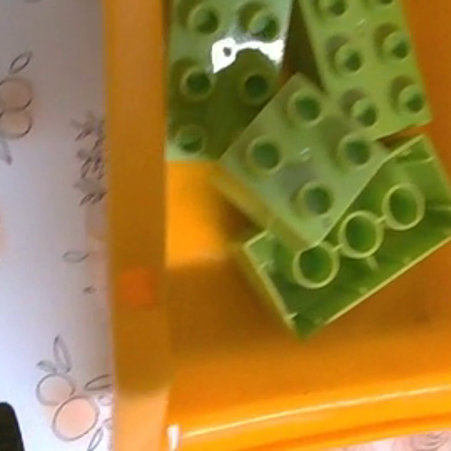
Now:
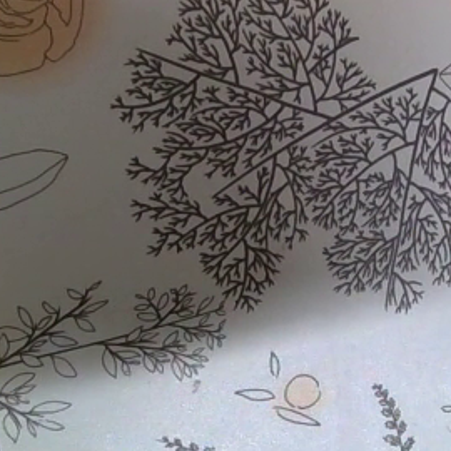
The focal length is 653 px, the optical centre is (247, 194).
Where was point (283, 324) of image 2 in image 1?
out of view
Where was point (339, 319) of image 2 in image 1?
out of view
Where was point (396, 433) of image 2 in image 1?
out of view
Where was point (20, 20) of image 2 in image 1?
out of view
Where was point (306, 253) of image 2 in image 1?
out of view
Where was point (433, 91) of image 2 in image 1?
out of view
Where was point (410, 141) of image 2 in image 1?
out of view
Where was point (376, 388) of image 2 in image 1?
out of view
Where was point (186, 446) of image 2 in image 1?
out of view
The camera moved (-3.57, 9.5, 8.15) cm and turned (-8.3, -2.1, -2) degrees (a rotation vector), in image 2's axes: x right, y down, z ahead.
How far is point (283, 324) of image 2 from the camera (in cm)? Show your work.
Match in image 1: out of view, so can't triangulate
Estimated depth ≈ 12.5 cm
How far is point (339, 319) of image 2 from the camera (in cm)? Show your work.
Match in image 1: out of view, so can't triangulate
Estimated depth ≈ 12.8 cm
